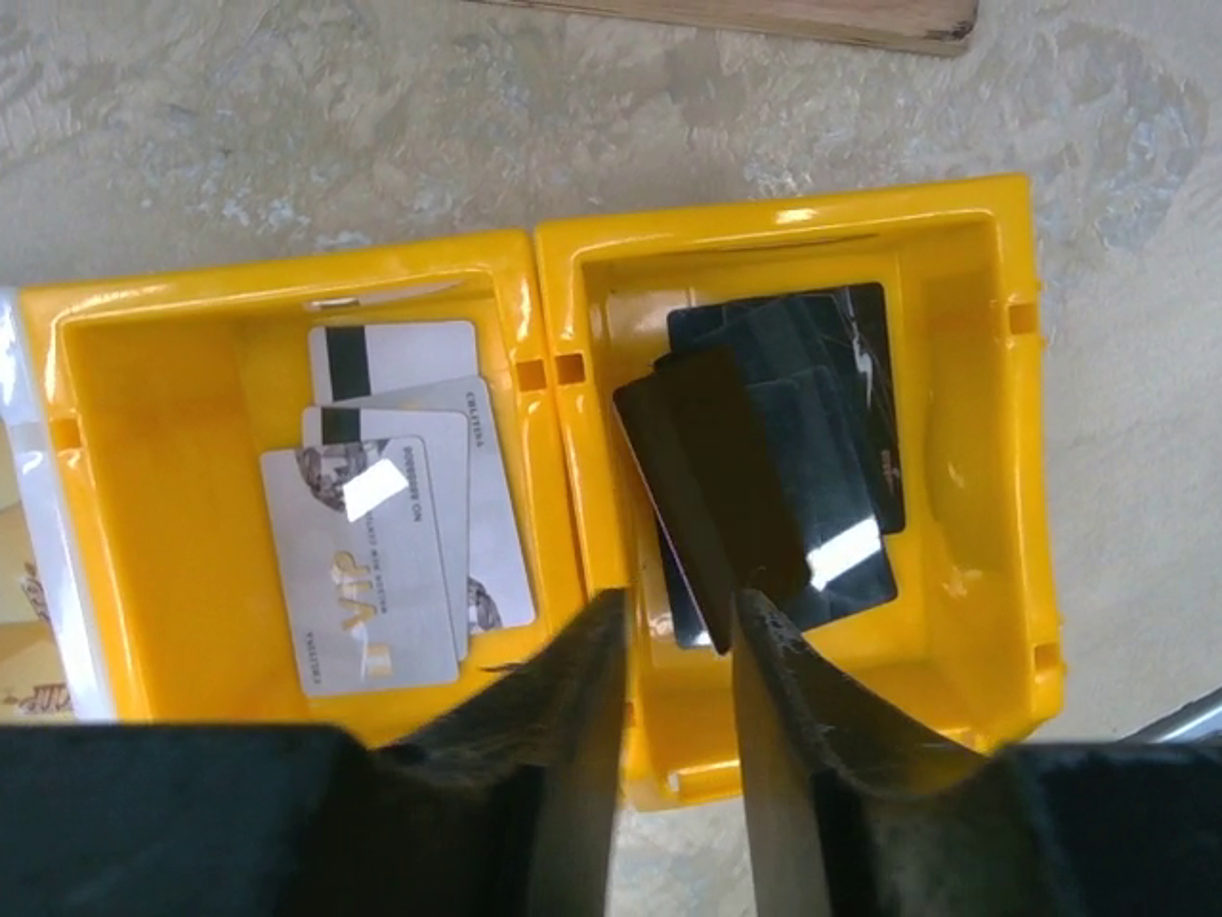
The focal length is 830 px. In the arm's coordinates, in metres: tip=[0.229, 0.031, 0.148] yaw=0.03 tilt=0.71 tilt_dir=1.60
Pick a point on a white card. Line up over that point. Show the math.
White card: at (350, 491)
Spot straight below the gripper: (681, 511)
Error right in the picture ≈ -0.109 m
Error up in the picture ≈ 0.006 m
Picture right, in the arm's axes = (cos(yaw), sin(yaw)) = (cos(0.03), sin(0.03)) = (1.000, 0.030)
Picture up, in the arm's axes = (-sin(yaw), cos(yaw)) = (-0.030, 1.000)
Move = error right * picture right + error up * picture up = -0.109 * (1.000, 0.030) + 0.006 * (-0.030, 1.000) = (-0.109, 0.003) m
Goal = tip + move = (0.229, 0.031) + (-0.109, 0.003) = (0.120, 0.034) m
Distance to move = sqrt((-0.109)^2 + 0.003^2) = 0.109 m
Already lined up (within 0.02 m)? 0.109 >= 0.02, so no
